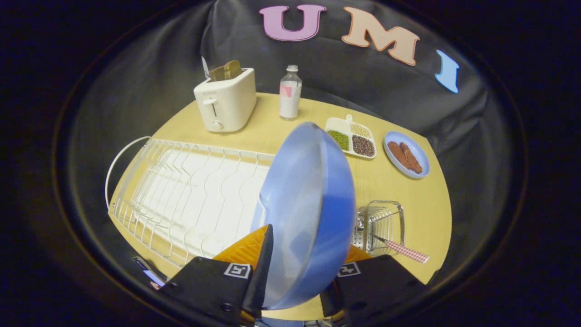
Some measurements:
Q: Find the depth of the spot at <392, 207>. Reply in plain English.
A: The spot at <392, 207> sits about 29.9 cm away.
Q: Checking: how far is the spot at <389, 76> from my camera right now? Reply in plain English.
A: Its depth is about 44.1 cm.
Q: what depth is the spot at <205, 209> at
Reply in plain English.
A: I'd say 25.0 cm.
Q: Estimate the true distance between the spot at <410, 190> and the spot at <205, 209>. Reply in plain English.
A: 52.3 cm
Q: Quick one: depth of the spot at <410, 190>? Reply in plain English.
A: Roughly 33.1 cm.
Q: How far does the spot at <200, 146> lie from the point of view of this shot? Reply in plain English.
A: Depth: 26.6 cm.
